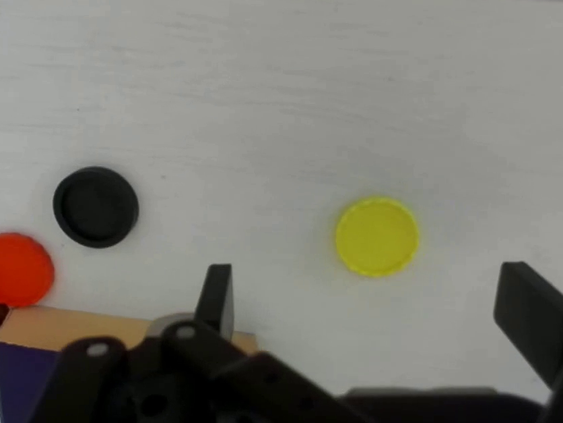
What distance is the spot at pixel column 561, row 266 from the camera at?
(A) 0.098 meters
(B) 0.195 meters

(B)

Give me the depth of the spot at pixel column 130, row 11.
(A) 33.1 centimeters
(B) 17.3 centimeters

(B)

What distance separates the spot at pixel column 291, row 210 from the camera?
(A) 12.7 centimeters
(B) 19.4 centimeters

(B)

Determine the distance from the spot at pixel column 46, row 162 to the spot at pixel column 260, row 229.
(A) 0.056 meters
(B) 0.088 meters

(B)

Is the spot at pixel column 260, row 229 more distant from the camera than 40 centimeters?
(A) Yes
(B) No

(B)

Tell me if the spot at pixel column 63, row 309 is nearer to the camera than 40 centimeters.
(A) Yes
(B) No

(A)

